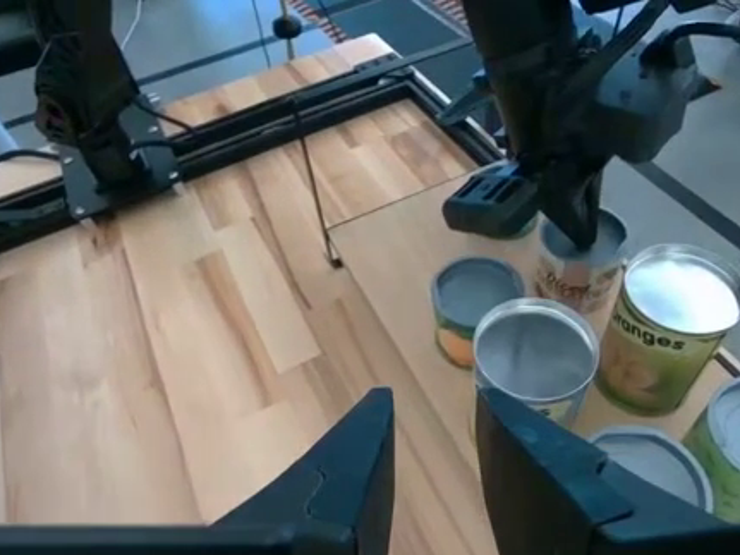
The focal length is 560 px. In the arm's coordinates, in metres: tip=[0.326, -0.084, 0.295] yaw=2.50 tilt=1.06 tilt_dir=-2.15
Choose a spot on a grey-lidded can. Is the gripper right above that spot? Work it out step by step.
Grey-lidded can: at (536, 349)
Spot straight below the gripper: below the image
Error right in the image ~ 0.054 m
Error up in the image ~ 0.131 m
Image right, in the arm's axes = (cos(yaw), sin(yaw)) = (cos(2.50), sin(2.50)) = (-0.801, 0.598)
Image up, in the arm's axes = (-sin(yaw), cos(yaw)) = (-0.598, -0.801)
Move = error right * image right + error up * image up = 0.054 * (-0.801, 0.598) + 0.131 * (-0.598, -0.801) = (-0.122, -0.073) m
Target = tip + move = (0.326, -0.084) + (-0.122, -0.073) = (0.204, -0.157) m
Length of the move = sqrt((-0.122)**2 + (-0.073)**2) = 0.142 m
Lined up (within 0.02 m)? 0.142 >= 0.02, so no
